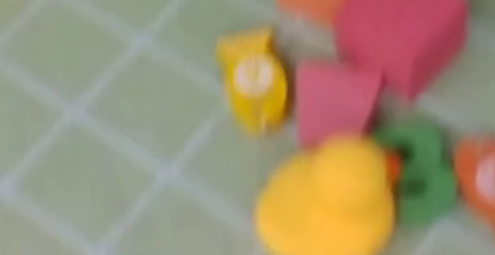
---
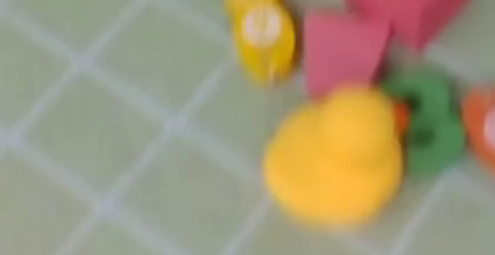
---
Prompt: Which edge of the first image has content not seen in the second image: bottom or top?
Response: top

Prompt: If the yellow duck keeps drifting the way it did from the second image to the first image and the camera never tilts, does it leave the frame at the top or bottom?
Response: bottom

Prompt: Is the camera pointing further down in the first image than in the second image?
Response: no

